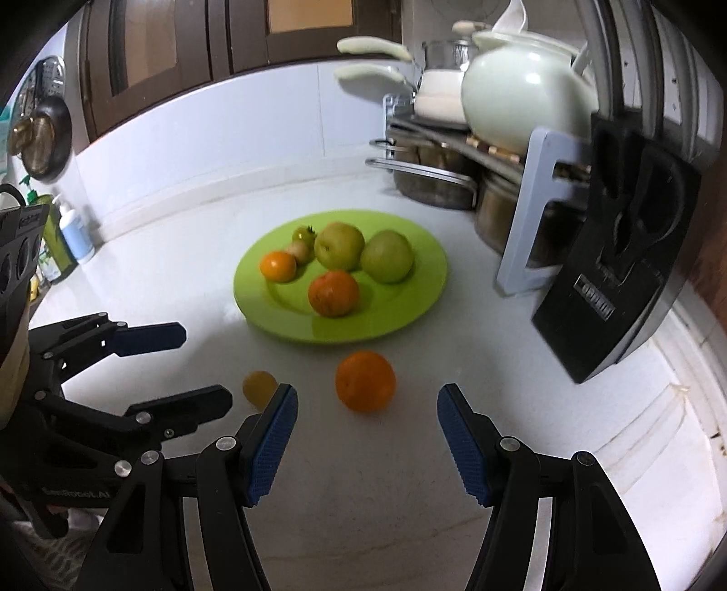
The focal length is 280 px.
[request] Could you tell me how far apart the spot at 170,369 and the loose orange at 365,381 really are?
[reply] 187 mm
[request] Could you tell me how far apart the spot at 385,144 and the spot at 299,156 really are?
[reply] 197 mm
[request] Could you tell me how far apart the spot at 508,118 and the spot at 361,76 really are?
[reply] 329 mm
[request] Could you tell me how far apart the spot at 477,144 and the spot at 202,117 really are?
[reply] 494 mm
